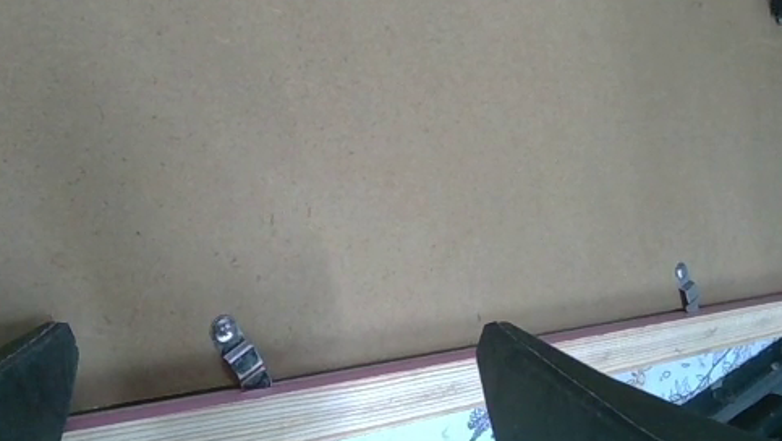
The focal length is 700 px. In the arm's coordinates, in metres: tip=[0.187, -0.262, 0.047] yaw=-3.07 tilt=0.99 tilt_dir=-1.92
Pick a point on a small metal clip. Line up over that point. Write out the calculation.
Small metal clip: at (245, 363)
Going straight down, the gripper lands at: (210, 315)
Offset right in the picture ≈ 0.009 m
Offset up in the picture ≈ -0.014 m
Picture right, in the arm's axes = (cos(yaw), sin(yaw)) = (cos(-3.07), sin(-3.07)) = (-0.997, -0.072)
Picture up, in the arm's axes = (-sin(yaw), cos(yaw)) = (0.072, -0.997)
Move = offset right · picture right + offset up · picture up = 0.009 · (-0.997, -0.072) + (-0.014) · (0.072, -0.997) = (-0.010, 0.013) m
Target = tip + move = (0.187, -0.262) + (-0.010, 0.013) = (0.177, -0.249) m
Distance to move = √((-0.010)² + 0.013²) = 0.016 m
Lined up already (within 0.02 m)? 0.016 < 0.02, so yes
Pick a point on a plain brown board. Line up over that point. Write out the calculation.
Plain brown board: at (360, 96)
Going straight down, the gripper lands at: (210, 315)
Offset right in the picture ≈ 0.042 m
Offset up in the picture ≈ 0.059 m
Picture right, in the arm's axes = (cos(yaw), sin(yaw)) = (cos(-3.07), sin(-3.07)) = (-0.997, -0.072)
Picture up, in the arm's axes = (-sin(yaw), cos(yaw)) = (0.072, -0.997)
Move = offset right · picture right + offset up · picture up = 0.042 · (-0.997, -0.072) + 0.059 · (0.072, -0.997) = (-0.038, -0.062) m
Target = tip + move = (0.187, -0.262) + (-0.038, -0.062) = (0.149, -0.324) m
Distance to move = √((-0.038)² + (-0.062)²) = 0.073 m
Lined up already (within 0.02 m)? 0.073 ≥ 0.02, so no
